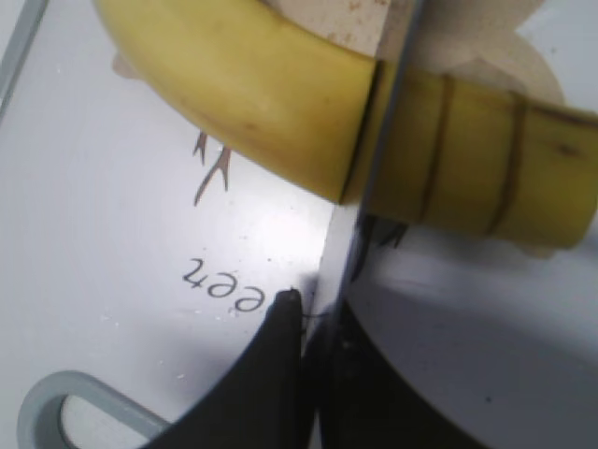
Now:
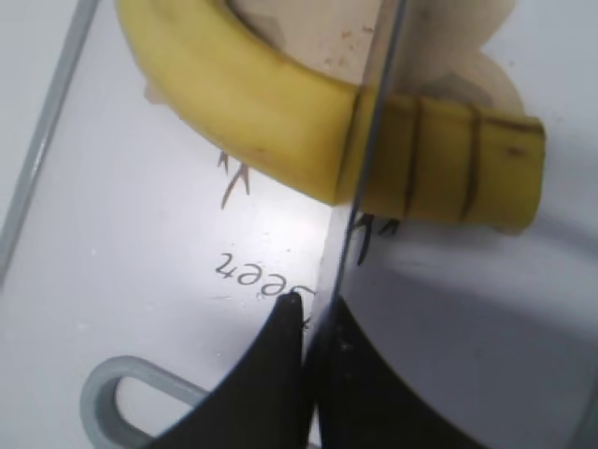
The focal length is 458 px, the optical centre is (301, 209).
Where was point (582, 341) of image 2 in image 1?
out of view
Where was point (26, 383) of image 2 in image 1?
out of view
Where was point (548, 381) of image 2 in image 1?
out of view
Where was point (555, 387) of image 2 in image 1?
out of view
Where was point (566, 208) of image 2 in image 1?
out of view
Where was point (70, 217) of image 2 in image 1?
out of view
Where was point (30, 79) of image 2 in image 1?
out of view
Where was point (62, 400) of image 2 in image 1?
out of view
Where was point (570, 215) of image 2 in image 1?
out of view
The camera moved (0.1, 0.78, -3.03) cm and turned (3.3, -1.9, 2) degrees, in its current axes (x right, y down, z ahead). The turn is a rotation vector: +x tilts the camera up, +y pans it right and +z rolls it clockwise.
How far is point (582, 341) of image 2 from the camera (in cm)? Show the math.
In image 1: out of view, so can't triangulate
Estimated depth: about 14.6 cm
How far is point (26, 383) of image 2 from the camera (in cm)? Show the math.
In image 1: out of view, so can't triangulate
Estimated depth: about 18.6 cm
